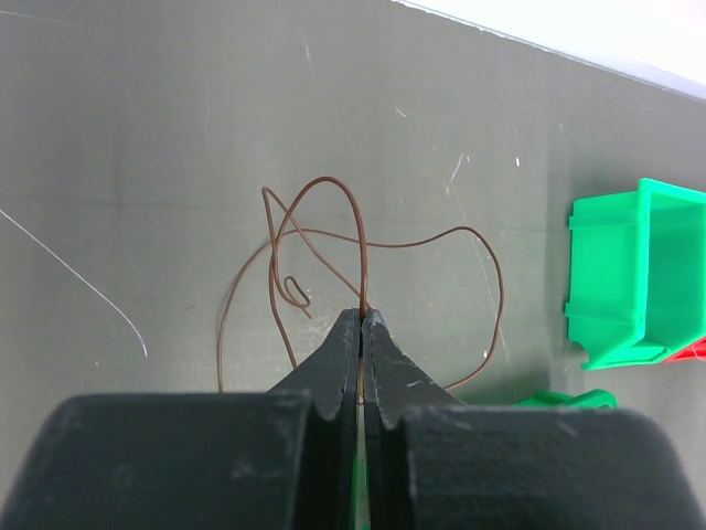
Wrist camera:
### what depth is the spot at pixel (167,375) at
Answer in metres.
0.276 m.

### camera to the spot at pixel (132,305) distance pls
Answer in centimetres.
26.6 cm.

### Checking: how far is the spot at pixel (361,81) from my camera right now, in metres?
0.337 m.

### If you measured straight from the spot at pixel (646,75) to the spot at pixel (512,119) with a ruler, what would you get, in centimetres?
24.6 cm.

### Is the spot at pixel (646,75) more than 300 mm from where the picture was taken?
Yep.

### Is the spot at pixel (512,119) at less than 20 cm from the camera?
Nope.

